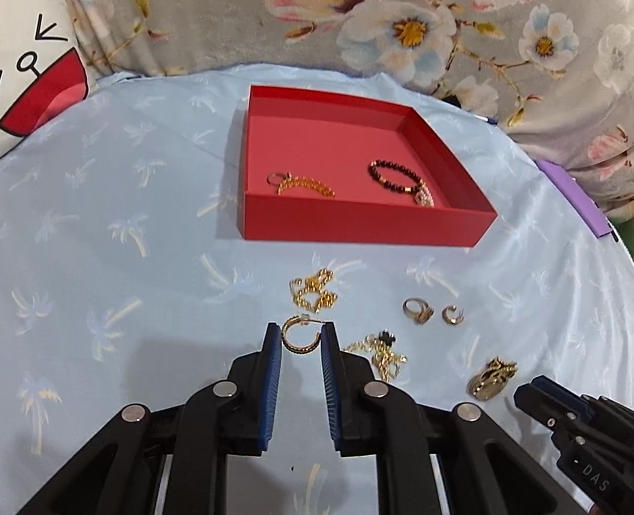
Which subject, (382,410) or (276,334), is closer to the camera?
(382,410)

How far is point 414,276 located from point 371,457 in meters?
0.15

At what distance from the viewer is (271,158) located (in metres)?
0.32

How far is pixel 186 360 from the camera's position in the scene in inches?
6.57

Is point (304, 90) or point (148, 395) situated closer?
point (148, 395)

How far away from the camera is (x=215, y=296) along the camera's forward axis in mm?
202

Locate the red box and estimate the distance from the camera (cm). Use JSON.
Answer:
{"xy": [363, 228], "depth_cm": 25.0}

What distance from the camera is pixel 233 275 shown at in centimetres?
21.7

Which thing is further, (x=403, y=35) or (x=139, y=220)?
(x=403, y=35)

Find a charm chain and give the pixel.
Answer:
(380, 351)

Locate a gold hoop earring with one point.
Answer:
(299,340)

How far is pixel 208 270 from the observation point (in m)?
0.21

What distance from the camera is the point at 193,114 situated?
351 mm

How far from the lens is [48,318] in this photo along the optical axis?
152 millimetres

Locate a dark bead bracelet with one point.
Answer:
[398,176]

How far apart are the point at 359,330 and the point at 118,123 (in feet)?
1.27

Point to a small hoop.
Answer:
[449, 317]

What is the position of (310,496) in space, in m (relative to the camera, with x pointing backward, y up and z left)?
(-0.129, -0.132, 0.002)

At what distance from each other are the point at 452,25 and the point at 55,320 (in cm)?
68.3

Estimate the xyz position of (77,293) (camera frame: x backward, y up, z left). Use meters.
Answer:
(-0.172, -0.027, 0.176)

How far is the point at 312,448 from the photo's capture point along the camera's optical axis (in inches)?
5.87

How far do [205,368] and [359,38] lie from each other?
1.812ft

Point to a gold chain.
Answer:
(304, 186)
